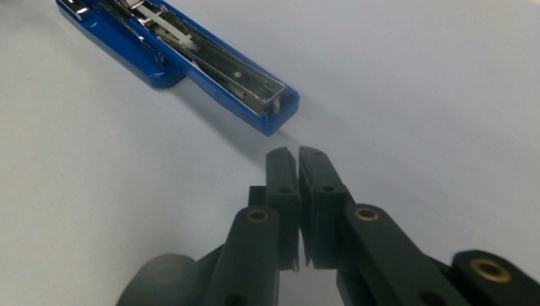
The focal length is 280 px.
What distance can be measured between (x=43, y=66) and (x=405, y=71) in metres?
0.241

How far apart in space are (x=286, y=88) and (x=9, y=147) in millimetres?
162

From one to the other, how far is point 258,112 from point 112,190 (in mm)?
89

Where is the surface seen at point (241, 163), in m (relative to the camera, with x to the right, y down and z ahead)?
(-0.015, 0.006, 0.152)

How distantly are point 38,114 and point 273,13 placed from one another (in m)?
0.170

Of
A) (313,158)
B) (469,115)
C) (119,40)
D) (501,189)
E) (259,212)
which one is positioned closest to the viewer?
(259,212)

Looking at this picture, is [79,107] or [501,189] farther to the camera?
[79,107]

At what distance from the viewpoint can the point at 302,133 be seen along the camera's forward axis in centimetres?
16.0

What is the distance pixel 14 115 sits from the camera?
0.169 metres

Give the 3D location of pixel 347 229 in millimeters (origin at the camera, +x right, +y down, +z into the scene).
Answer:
(19, 18, 68)

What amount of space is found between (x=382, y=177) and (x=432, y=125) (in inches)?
1.84

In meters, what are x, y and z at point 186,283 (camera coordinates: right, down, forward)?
(-0.016, 0.024, 0.052)

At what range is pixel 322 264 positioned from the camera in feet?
0.253

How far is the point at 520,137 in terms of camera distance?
0.510 ft

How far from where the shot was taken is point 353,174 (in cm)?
14.8

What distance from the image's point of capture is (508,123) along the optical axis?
16.0 centimetres

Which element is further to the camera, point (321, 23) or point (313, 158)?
point (321, 23)

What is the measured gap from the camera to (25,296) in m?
0.124

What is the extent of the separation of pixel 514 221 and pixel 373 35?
0.138m

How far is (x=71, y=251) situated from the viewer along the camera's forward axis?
132 millimetres

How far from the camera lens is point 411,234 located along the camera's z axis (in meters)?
0.133

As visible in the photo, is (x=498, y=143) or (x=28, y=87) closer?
(x=498, y=143)

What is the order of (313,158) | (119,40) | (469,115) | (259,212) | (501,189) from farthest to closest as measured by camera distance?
(119,40)
(469,115)
(501,189)
(313,158)
(259,212)
